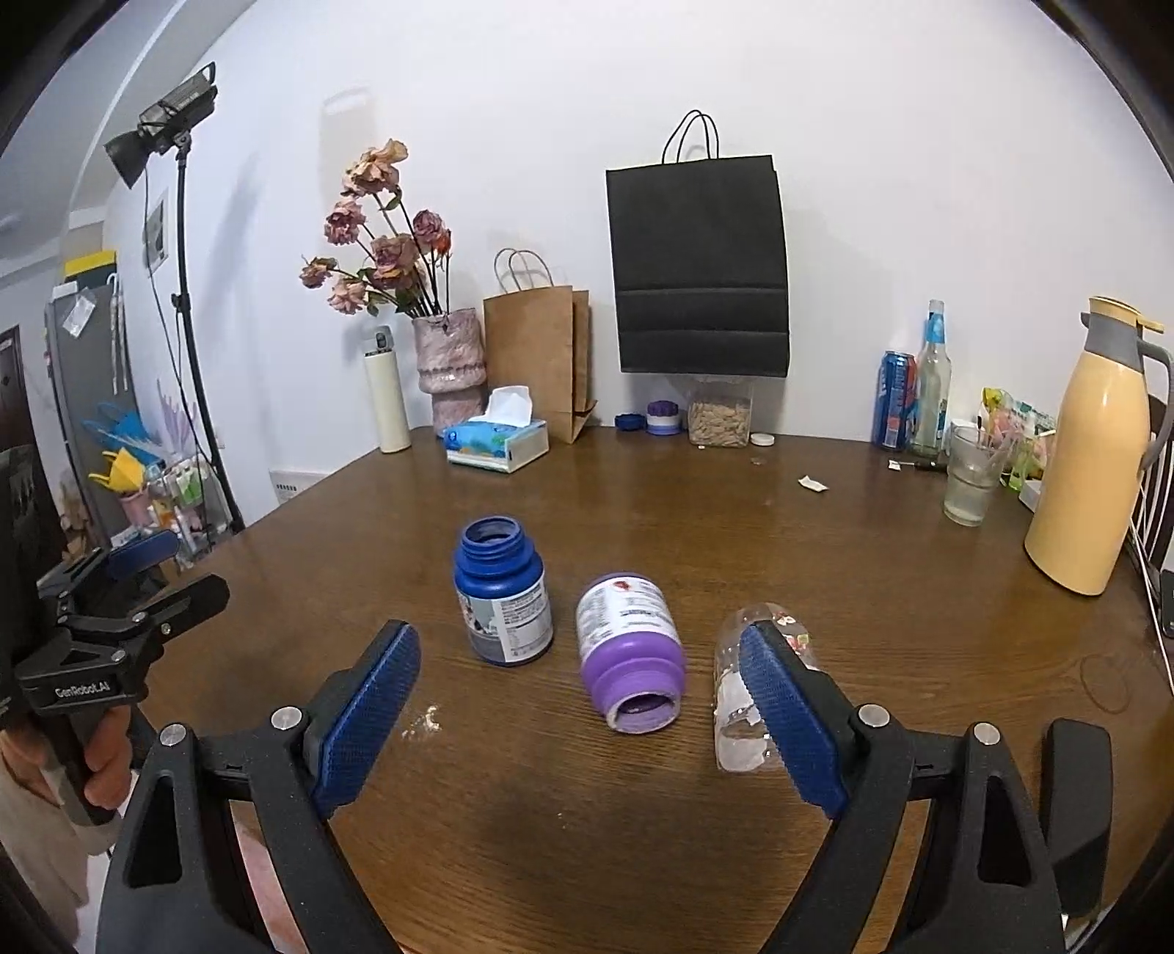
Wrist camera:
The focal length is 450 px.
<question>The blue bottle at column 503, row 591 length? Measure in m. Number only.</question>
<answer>0.106</answer>
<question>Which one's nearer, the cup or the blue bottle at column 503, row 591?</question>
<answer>cup</answer>
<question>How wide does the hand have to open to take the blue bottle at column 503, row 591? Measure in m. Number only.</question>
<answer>0.059</answer>
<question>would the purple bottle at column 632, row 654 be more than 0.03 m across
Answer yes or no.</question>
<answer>yes</answer>
